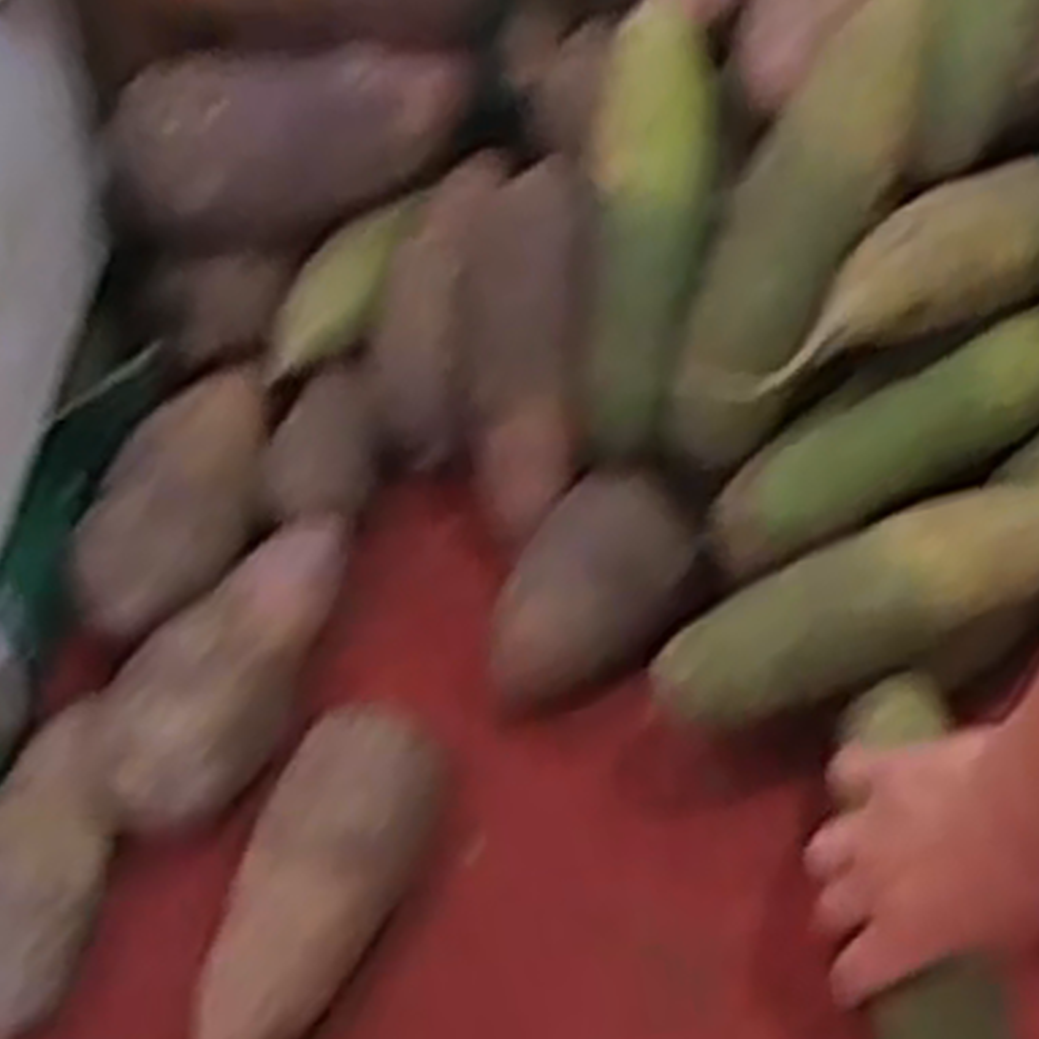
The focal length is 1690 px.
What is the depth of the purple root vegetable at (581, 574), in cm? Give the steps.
Edges: (677, 497), (498, 691)
Physical size ≈ 12.2 cm
Size in pixels = √((677 − 498)² + (691 − 497)²) = 264 px
Depth = focal length × physical size ÷ size in pixels = 1690 × 12.2 ÷ 264 = 78.1 cm
